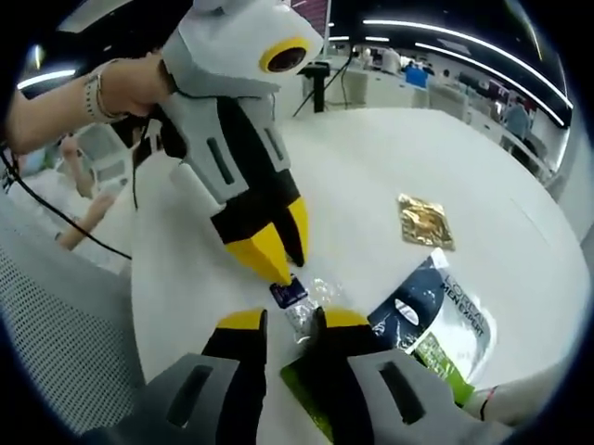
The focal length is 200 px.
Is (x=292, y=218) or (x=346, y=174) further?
(x=346, y=174)

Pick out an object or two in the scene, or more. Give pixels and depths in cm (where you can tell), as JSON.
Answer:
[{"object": "gold sachet", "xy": [424, 222], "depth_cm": 17.2}, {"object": "blue label", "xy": [291, 296], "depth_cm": 13.2}, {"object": "green sachet", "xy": [438, 359]}, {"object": "wristband", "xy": [92, 98]}]

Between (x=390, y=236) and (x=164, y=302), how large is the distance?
20.3cm

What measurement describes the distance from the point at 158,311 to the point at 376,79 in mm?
2971

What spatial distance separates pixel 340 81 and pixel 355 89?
0.289 meters

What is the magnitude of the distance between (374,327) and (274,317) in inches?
2.67

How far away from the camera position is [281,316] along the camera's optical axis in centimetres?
12.2

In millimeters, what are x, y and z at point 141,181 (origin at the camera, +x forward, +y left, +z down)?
(263, 266, -74)

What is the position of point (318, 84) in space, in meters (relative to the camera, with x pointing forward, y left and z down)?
(0.498, -0.077, -0.431)

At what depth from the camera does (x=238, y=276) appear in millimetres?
145

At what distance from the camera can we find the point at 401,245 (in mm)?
157

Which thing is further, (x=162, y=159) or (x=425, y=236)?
(x=162, y=159)

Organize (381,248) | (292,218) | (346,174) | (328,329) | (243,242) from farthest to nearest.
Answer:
(346,174)
(381,248)
(292,218)
(243,242)
(328,329)

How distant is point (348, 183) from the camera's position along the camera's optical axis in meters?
0.220

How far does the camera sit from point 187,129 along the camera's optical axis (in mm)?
75

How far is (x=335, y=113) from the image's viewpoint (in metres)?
0.420

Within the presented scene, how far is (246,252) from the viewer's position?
0.348 ft

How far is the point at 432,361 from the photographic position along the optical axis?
0.083 m
